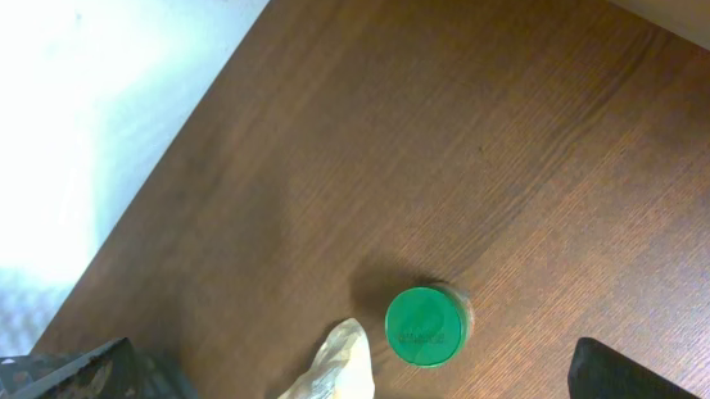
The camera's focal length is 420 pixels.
Input: How much distance separates the camera from the spot at (279, 36) in centimetres? Leave out the unit.
Output: 55.0
Input: Which is closest to the camera between the spot at (484, 361) and the spot at (225, 121)?
Output: spot at (484, 361)
Input: How much distance separates the camera from the spot at (645, 314) in centimetres? Leave out the unit.
Output: 35.3
Input: Give the depth of the spot at (632, 239) relative to the camera. Answer in centimetres. Leave out the unit.
Output: 36.4
Input: depth from camera for the spot at (493, 189)
Answer in centimetres. Leave out the unit.
Output: 41.7
Input: What is the depth value of the spot at (356, 325) in centimetres? Leave out the unit.
Output: 44.4
Input: Taking depth into account, what's the distance between the spot at (225, 121) and the spot at (645, 314) in centimetres? Leave out the unit.
Output: 51.8
